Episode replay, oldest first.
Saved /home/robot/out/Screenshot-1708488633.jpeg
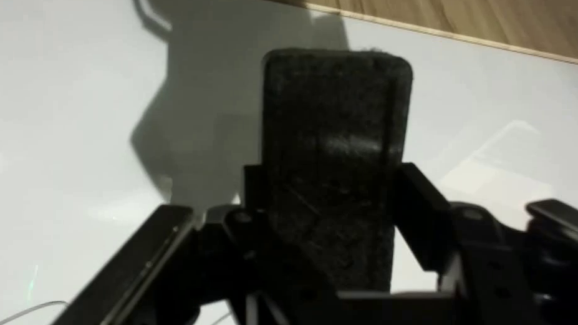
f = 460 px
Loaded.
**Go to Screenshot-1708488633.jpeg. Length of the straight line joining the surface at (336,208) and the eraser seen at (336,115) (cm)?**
3.4

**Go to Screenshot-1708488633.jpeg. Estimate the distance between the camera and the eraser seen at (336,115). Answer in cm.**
16.3

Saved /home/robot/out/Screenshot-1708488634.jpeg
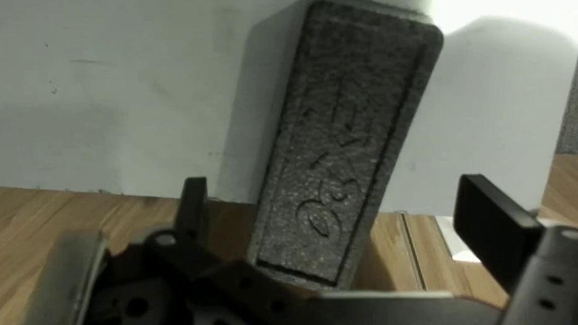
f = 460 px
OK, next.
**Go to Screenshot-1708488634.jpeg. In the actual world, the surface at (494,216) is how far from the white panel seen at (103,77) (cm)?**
17.6

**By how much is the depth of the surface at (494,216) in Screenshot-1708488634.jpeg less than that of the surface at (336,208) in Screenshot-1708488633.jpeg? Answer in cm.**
2.6

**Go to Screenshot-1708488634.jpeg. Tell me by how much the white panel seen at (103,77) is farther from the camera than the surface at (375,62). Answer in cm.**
4.0

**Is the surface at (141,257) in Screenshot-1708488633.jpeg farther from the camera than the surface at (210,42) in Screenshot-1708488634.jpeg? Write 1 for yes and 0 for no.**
0

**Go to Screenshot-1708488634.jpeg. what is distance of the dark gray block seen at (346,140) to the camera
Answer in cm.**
18.7

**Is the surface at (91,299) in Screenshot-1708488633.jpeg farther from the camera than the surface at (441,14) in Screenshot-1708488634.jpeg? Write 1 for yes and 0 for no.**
0

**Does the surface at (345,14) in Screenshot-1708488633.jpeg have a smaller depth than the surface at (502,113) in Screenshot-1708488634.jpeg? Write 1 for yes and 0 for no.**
0

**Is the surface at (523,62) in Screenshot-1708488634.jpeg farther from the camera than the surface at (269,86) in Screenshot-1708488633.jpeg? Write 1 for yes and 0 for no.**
1

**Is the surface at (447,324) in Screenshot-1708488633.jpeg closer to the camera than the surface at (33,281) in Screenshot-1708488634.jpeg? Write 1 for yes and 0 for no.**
1

